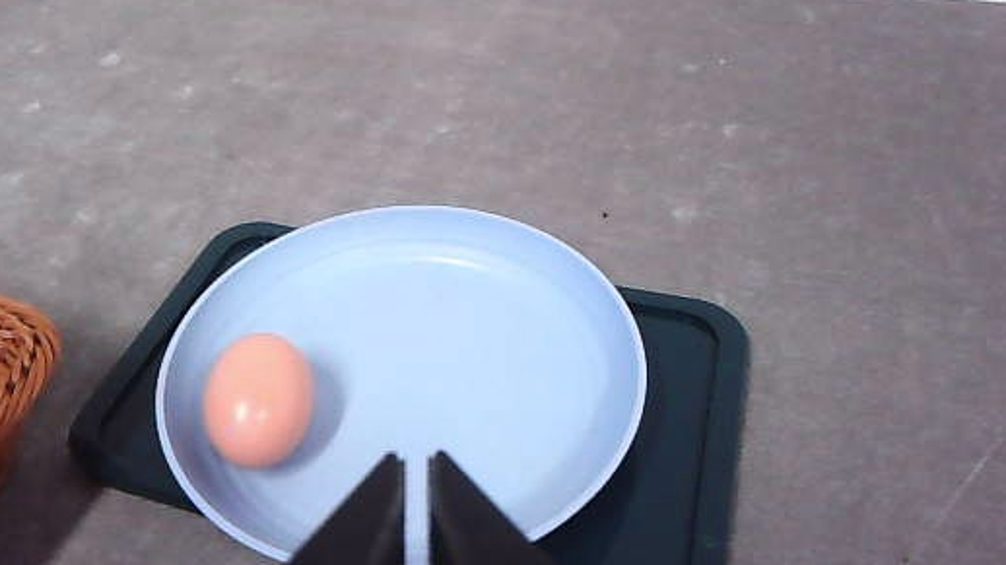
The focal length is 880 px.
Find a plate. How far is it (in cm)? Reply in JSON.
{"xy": [455, 329], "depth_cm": 39.8}
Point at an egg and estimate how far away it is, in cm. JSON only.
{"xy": [261, 381], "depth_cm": 33.7}
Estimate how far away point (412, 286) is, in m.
0.417
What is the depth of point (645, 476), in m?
0.344
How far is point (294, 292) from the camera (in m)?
0.413
